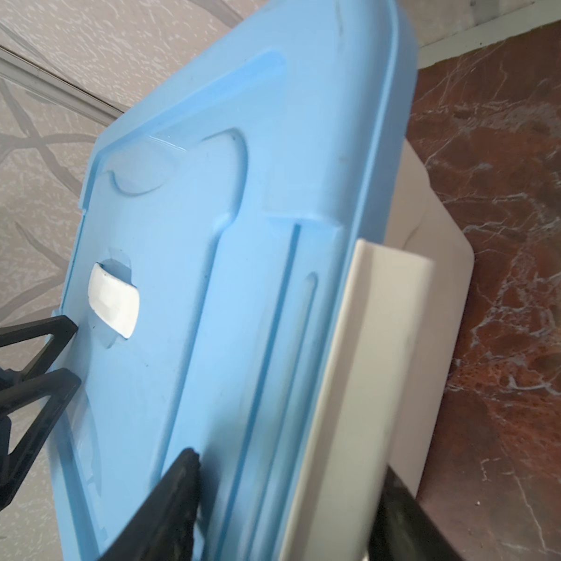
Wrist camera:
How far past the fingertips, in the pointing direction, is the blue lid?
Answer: About 4.7 centimetres.
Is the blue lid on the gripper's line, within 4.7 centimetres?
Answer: Nope.
